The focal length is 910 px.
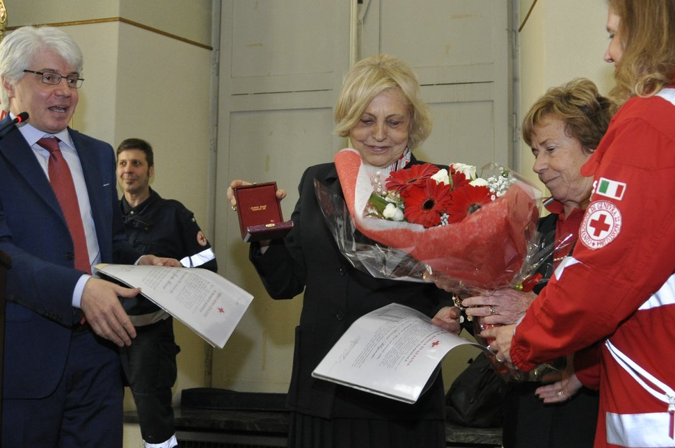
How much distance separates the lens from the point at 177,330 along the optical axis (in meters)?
5.49

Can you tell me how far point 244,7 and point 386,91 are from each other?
359 cm

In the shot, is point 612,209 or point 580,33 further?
point 580,33

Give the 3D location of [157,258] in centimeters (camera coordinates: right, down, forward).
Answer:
(-48, 9, 246)

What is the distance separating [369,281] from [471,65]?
3.22 m

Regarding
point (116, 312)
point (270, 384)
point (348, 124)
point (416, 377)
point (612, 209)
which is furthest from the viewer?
point (270, 384)

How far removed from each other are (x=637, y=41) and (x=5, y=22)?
13.3ft

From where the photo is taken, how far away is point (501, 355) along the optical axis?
1873 millimetres

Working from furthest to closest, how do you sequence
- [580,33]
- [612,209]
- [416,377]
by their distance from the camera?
1. [580,33]
2. [416,377]
3. [612,209]

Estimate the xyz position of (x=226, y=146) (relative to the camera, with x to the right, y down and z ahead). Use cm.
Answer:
(-71, -50, 584)

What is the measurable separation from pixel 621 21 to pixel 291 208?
391 centimetres

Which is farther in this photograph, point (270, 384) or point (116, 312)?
point (270, 384)

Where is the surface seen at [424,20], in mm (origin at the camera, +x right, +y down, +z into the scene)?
(525, -1233, 5477)

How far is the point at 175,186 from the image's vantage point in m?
5.56

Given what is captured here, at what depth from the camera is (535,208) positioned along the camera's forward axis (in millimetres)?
2022

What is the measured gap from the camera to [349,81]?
2567 millimetres

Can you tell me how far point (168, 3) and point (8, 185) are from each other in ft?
11.4

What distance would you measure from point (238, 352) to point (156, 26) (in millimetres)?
2047

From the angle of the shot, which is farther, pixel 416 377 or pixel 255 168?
pixel 255 168

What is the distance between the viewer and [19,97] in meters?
2.42

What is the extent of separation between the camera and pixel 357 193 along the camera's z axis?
2.16m

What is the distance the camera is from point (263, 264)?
2.59m

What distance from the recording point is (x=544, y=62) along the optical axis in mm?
4240
